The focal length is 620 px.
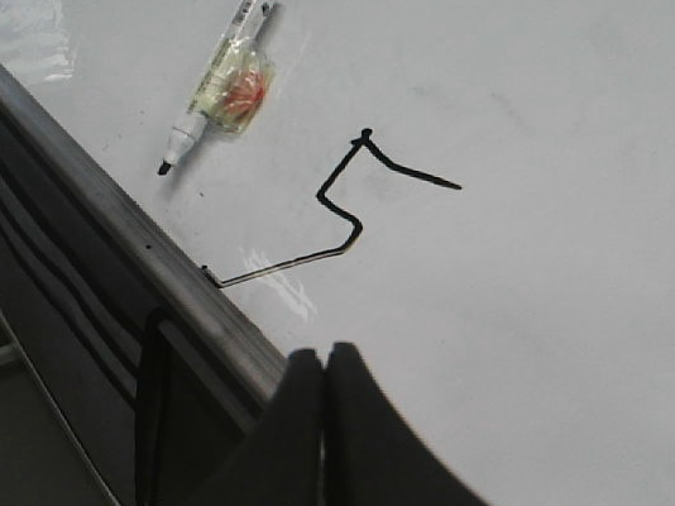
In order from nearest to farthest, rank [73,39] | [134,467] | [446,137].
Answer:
[446,137]
[73,39]
[134,467]

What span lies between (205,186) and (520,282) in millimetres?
175

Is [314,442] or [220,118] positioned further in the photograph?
[220,118]

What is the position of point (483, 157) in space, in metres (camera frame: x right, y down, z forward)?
(0.065, -0.042, 0.274)

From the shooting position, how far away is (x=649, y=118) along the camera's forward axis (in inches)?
9.86

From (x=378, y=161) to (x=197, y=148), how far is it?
11.3 cm

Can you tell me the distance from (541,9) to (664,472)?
7.88 inches

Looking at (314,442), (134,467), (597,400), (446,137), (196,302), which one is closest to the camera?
(314,442)

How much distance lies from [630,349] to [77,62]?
0.382 m

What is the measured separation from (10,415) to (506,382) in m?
1.177

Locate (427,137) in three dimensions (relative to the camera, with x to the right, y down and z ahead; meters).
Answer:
(0.042, -0.054, 0.289)

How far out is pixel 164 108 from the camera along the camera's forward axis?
0.370 meters

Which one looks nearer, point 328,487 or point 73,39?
point 328,487

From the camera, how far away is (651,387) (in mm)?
224

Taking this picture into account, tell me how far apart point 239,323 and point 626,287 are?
167 millimetres

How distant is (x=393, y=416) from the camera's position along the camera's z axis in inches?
3.48

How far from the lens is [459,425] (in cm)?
25.0

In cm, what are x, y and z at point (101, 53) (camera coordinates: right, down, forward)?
(-15.9, -13.5, 41.4)

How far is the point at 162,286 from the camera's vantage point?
32.1 centimetres

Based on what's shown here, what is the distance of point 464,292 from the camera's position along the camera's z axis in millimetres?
261

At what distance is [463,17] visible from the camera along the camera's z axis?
11.90 inches

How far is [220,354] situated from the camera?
11.60 inches
